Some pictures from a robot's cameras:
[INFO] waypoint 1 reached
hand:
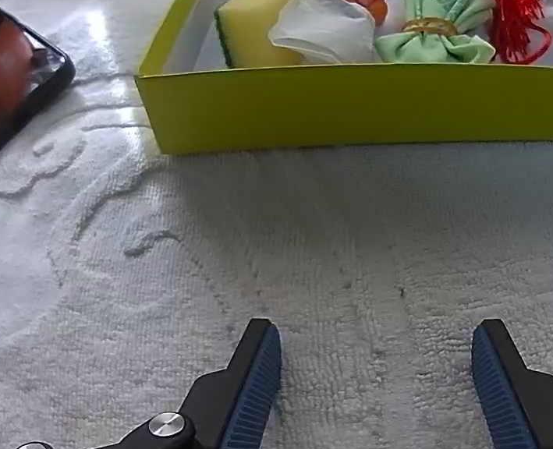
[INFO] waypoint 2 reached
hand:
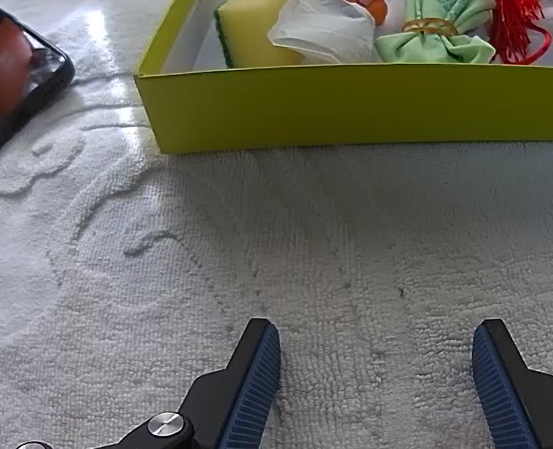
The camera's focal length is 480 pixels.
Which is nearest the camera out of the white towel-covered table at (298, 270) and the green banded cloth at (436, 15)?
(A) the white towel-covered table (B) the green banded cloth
(A)

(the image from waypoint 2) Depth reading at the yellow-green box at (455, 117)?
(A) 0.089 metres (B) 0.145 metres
(B)

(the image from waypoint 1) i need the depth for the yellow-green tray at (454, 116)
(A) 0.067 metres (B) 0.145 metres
(B)

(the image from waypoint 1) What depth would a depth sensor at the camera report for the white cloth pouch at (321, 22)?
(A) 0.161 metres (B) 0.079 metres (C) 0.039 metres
(A)

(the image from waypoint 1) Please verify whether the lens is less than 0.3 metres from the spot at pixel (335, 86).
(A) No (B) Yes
(B)

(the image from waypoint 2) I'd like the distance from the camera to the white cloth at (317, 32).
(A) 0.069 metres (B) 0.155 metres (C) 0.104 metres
(B)

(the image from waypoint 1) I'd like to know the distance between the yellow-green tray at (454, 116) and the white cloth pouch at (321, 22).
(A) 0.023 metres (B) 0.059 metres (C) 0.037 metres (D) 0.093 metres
(B)

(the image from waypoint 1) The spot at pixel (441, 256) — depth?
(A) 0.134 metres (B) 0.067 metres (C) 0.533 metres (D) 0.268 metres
(A)

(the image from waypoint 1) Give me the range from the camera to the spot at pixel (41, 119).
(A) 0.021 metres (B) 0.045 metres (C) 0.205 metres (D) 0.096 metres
(C)

